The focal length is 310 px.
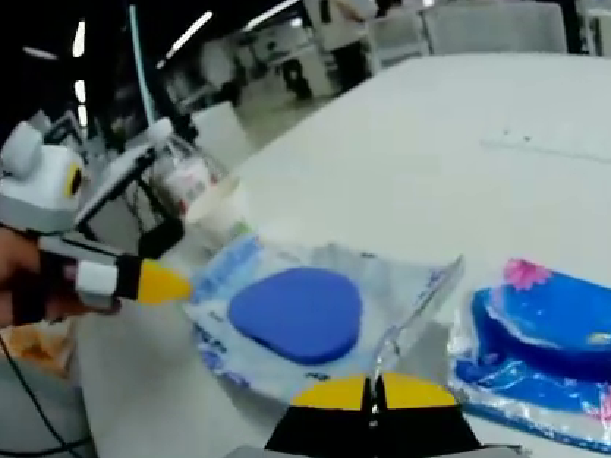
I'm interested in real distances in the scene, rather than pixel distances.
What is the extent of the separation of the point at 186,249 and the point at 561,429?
18.34 inches

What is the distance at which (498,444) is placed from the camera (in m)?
0.109

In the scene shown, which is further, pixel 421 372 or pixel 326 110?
pixel 326 110

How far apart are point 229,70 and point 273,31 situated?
37.08 inches

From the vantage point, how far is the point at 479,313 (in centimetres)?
14.8

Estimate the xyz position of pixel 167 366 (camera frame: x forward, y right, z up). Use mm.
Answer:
(266, -143, -133)

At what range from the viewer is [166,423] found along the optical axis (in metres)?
0.213

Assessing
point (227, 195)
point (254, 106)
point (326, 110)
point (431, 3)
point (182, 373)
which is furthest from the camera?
point (254, 106)

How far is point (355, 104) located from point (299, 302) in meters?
0.570

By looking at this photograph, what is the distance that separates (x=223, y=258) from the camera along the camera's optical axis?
25.7cm

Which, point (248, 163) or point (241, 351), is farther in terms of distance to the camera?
point (248, 163)

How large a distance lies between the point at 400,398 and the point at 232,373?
121 millimetres

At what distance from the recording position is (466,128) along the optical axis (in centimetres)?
37.2

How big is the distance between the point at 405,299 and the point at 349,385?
7.4 cm

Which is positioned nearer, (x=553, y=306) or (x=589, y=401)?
(x=589, y=401)

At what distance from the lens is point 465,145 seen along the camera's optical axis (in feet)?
1.117

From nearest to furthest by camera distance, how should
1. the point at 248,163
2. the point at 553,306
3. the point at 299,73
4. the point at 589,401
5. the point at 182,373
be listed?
the point at 589,401
the point at 553,306
the point at 182,373
the point at 248,163
the point at 299,73

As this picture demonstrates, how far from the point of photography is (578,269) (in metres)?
0.155

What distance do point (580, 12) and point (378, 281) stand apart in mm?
2886

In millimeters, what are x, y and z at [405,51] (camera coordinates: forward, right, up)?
(2363, 823, 1608)

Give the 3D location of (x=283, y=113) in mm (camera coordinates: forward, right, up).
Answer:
(3974, -333, 1541)

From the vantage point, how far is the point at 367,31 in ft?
7.752

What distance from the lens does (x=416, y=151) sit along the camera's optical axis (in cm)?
37.5
